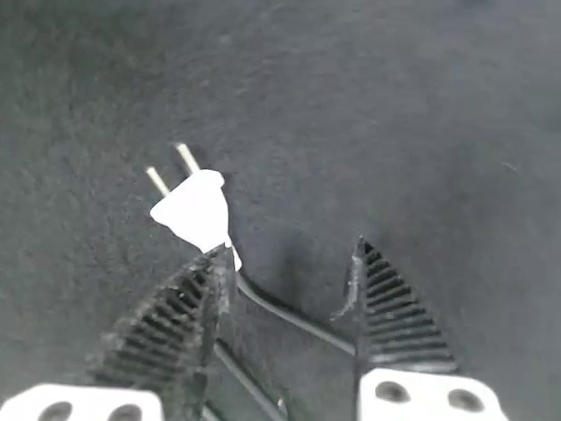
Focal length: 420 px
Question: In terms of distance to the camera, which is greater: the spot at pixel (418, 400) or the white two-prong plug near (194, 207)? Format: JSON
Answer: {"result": "white two-prong plug near (194, 207)"}

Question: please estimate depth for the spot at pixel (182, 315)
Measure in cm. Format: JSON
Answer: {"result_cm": 9.8}

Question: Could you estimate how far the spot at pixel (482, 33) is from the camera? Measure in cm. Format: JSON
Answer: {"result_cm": 14.1}

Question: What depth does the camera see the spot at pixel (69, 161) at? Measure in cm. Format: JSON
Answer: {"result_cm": 14.7}

